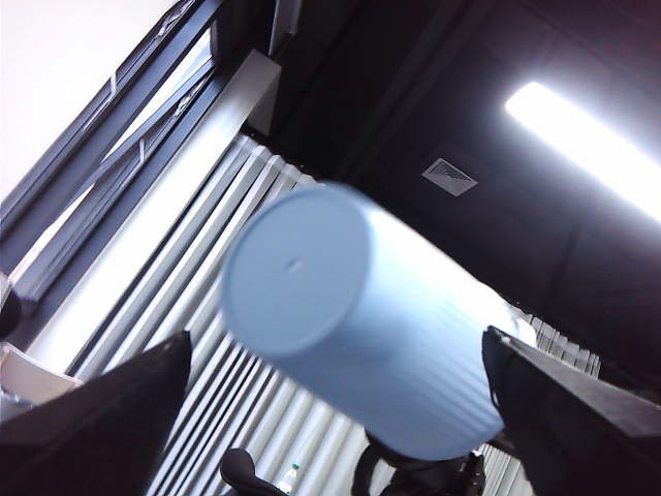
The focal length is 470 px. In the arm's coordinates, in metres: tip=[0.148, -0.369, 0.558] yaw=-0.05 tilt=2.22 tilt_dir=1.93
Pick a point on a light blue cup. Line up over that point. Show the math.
Light blue cup: at (360, 320)
Going straight down, the gripper lands at: (337, 343)
Offset right in the picture: about 0.003 m
Offset up in the picture: about 0.007 m
Picture right, in the arm's axes = (cos(yaw), sin(yaw)) = (cos(-0.05), sin(-0.05)) = (0.999, -0.050)
Picture up, in the arm's axes = (-sin(yaw), cos(yaw)) = (0.050, 0.999)
Move = offset right * picture right + offset up * picture up = 0.003 * (0.999, -0.050) + 0.007 * (0.050, 0.999) = (0.003, 0.007) m
New position = tip + move = (0.148, -0.369) + (0.003, 0.007) = (0.151, -0.362) m
Length of the move = sqrt(0.003^2 + 0.007^2) = 0.008 m
Lined up before moving (within 0.02 m)? 0.008 < 0.02, so yes
